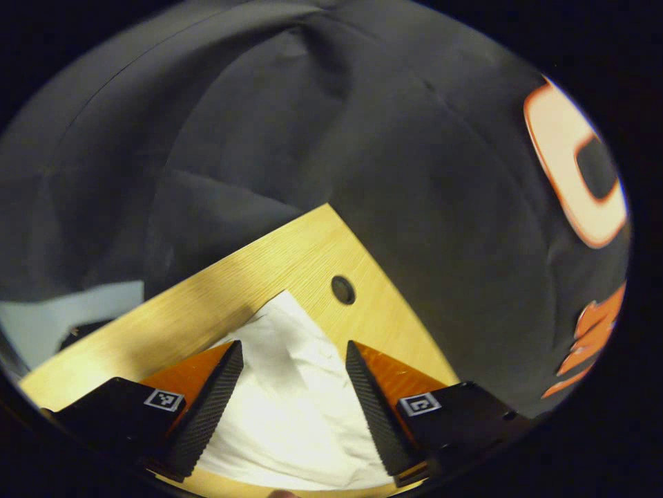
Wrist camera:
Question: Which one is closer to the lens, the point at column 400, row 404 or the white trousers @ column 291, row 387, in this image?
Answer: The point at column 400, row 404 is the nearer one.

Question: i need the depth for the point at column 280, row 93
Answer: Its depth is about 27.0 cm.

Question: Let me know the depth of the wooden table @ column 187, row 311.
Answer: Looks like 18.0 cm.

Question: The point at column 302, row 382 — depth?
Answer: Roughly 20.7 cm.

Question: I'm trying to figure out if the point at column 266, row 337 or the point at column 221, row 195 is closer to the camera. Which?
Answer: Should be the point at column 266, row 337.

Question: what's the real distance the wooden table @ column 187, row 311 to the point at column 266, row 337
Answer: It's about 9.1 cm.

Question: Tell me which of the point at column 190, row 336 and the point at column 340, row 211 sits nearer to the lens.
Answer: The point at column 190, row 336, it seems.

